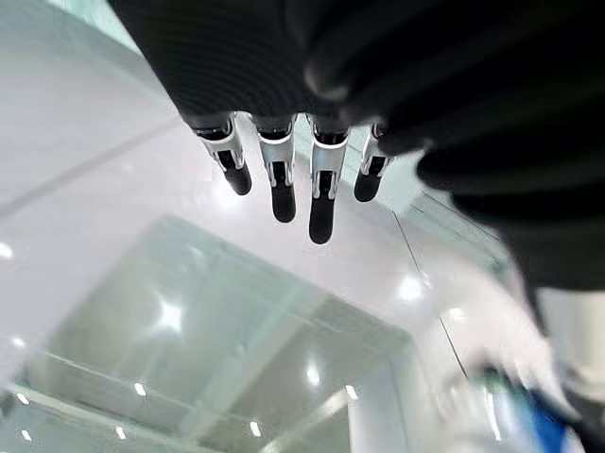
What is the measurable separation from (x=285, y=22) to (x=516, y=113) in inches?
1.42

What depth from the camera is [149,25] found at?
0.046m

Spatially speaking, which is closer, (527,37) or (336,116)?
(527,37)

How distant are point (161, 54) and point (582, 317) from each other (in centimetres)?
23.8

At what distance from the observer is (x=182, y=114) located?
0.070 metres

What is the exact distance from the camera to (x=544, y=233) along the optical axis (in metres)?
0.072

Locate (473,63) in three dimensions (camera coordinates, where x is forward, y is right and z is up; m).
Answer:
(0.039, 0.022, 0.024)

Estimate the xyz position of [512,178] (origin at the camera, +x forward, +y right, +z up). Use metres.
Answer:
(0.060, 0.042, 0.013)

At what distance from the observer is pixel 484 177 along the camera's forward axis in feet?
0.203

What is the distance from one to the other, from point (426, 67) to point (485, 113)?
11 mm

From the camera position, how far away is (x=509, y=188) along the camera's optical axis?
0.063m

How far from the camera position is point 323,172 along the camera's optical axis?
134mm

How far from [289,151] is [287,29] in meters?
0.091

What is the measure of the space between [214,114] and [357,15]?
0.143 ft

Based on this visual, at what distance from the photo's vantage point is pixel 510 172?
0.192ft

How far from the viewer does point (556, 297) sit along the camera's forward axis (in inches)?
6.26

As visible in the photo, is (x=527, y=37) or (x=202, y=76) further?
(x=202, y=76)

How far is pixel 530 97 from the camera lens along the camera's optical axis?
0.130ft

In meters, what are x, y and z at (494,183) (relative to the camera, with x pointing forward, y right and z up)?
(0.063, 0.040, 0.013)

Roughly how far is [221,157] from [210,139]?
16 mm
